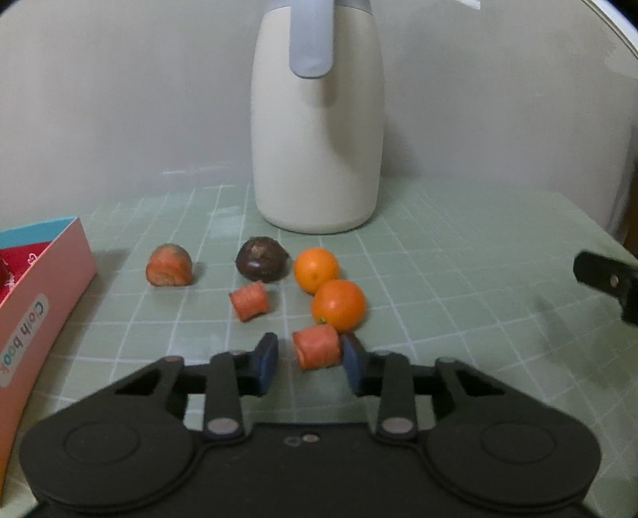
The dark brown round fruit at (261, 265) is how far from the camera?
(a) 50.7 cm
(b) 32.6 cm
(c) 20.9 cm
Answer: c
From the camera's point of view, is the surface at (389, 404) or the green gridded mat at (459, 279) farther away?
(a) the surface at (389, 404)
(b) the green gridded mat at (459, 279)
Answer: b
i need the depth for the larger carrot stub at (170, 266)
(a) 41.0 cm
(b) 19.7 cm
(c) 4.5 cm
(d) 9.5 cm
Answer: b
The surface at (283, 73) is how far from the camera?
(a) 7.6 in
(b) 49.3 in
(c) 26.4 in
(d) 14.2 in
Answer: a
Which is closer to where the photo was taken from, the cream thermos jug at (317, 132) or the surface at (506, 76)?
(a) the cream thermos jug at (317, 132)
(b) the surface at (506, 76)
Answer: a
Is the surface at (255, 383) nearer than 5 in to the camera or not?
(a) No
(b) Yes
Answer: b
